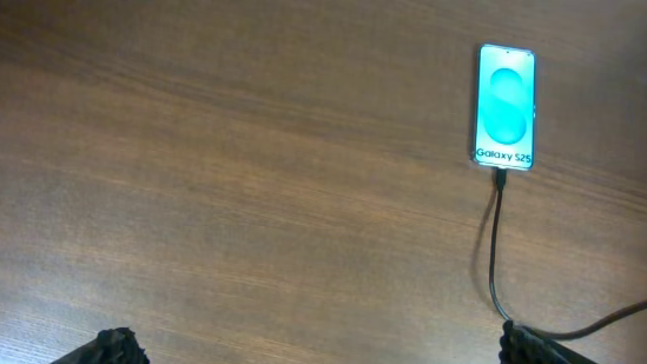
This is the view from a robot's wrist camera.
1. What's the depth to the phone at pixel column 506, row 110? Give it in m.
0.441 meters
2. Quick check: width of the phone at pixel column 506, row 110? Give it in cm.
6.8 centimeters
